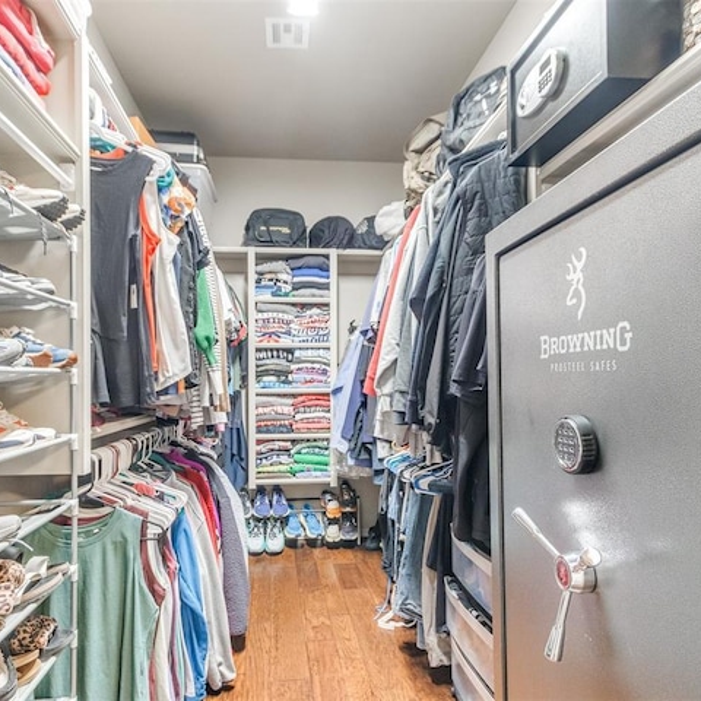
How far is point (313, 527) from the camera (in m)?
3.61
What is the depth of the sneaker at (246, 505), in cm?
364.7
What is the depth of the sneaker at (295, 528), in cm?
356.2
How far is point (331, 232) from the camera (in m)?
3.71
